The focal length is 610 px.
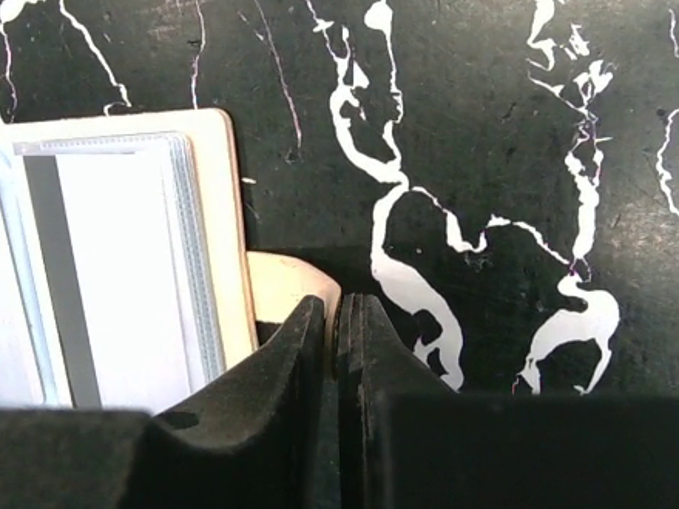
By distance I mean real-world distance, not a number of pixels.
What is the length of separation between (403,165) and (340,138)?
1.8 cm

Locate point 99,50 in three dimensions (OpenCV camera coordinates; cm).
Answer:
(-7.0, -6.0, 17.7)

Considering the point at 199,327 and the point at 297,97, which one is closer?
the point at 297,97

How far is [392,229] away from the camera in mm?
162

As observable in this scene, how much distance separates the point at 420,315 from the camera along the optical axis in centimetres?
16.6

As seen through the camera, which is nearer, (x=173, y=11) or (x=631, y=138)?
(x=631, y=138)

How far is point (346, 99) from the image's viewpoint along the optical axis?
0.16m

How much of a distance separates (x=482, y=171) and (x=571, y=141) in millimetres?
22

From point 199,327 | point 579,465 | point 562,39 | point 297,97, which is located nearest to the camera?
point 579,465

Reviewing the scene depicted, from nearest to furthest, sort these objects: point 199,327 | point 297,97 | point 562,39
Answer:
point 562,39, point 297,97, point 199,327

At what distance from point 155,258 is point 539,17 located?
0.406 ft

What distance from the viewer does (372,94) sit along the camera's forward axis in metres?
0.15

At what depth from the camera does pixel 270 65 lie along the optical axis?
0.527ft

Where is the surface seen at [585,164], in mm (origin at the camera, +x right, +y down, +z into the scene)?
(58, -21, 140)

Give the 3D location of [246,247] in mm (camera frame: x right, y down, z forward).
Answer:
(-27, -2, 178)

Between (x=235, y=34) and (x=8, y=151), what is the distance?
0.08m

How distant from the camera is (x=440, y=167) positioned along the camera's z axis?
152mm

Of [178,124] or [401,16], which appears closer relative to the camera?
[401,16]

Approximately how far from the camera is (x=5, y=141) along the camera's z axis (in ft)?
0.62

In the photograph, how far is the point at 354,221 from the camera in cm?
16.5

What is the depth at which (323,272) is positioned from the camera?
0.17m

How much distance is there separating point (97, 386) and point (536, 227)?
14.8 cm

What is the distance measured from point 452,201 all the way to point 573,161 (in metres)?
0.03
